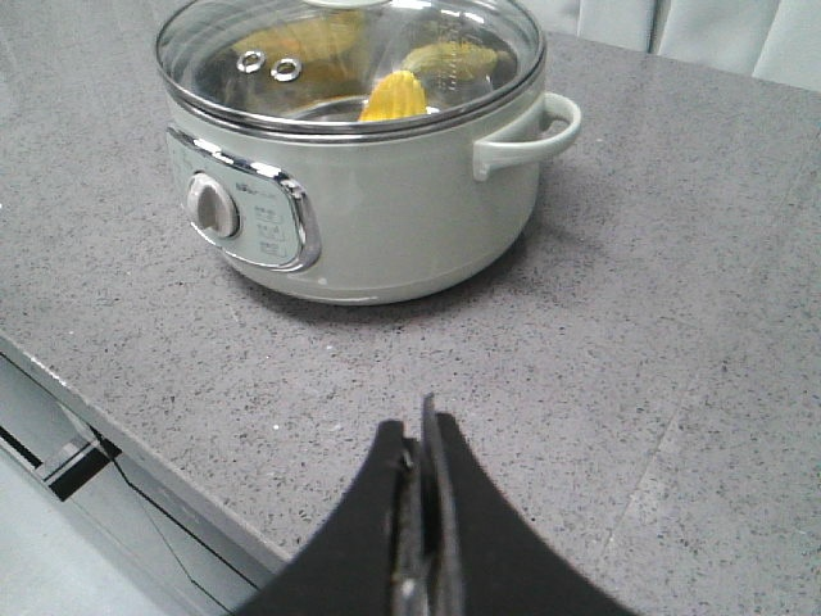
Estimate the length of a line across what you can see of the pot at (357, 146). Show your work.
Actual size ≈ 22.6 cm
Opposite edges: (169, 152), (559, 152)
Size in pixels = 559 - 169 = 390 px
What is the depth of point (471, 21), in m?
0.456
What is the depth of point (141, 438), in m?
0.352
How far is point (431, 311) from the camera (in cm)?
41.6
